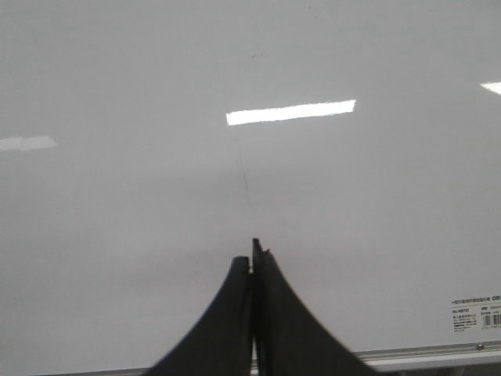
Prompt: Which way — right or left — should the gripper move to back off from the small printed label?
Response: Left.

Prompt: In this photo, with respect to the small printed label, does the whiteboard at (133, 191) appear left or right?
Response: Left.

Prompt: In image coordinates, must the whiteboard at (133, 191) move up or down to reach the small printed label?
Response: Down.

